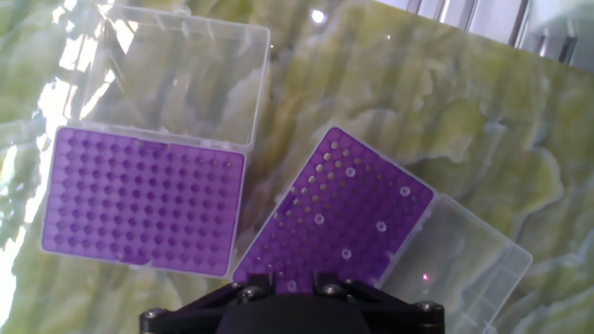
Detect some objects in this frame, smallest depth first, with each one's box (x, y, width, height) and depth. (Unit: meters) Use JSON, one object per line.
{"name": "purple pipette tip box", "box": [41, 127, 204, 149], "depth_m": 0.267}
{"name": "purple pipette tip box", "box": [233, 128, 201, 165], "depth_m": 0.268}

